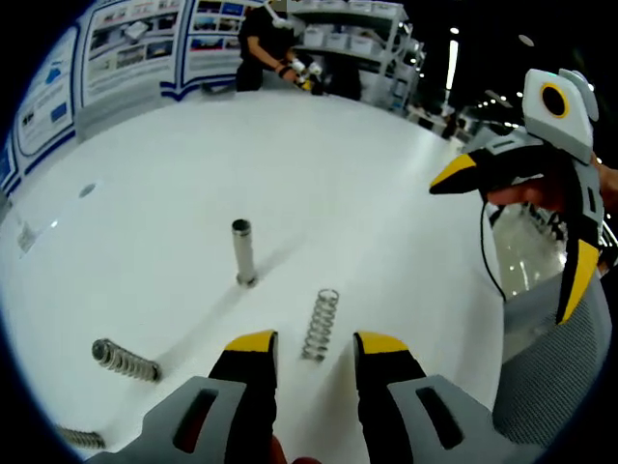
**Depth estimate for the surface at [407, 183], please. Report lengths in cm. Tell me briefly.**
From where the picture was taken, the surface at [407, 183] is about 33.1 centimetres away.

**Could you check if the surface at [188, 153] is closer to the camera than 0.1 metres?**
no

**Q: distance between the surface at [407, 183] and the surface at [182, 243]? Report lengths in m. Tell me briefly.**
Between the surface at [407, 183] and the surface at [182, 243], the distance is 0.351 metres.

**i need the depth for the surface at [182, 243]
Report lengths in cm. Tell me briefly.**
From the lens, the surface at [182, 243] is about 15.8 centimetres away.

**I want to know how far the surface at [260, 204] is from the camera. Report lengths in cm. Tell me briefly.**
The range from the camera to the surface at [260, 204] is 21.3 centimetres.

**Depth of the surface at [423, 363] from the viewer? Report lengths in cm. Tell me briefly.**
The camera sees the surface at [423, 363] at a depth of 11.8 centimetres.

